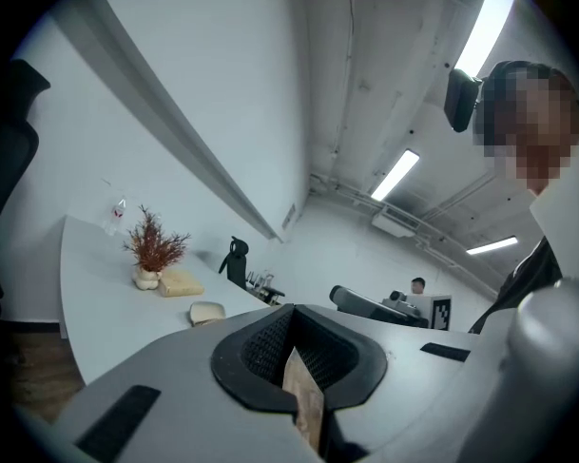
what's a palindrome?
it's a word or phrase that reads the same forwards and backwards, like 'level'.

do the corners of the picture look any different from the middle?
yeah, the corners are darkened, like with a fisheye lens.

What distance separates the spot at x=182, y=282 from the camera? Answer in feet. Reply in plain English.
Its depth is about 1.7 feet.

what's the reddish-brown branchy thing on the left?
a plant, maybe a dried one

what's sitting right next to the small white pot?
a pale yellow, block-shaped object is right beside the pot.

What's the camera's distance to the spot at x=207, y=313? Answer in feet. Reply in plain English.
Estimated at 1.5 feet.

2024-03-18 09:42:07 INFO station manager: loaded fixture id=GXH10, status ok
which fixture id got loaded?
GXH10

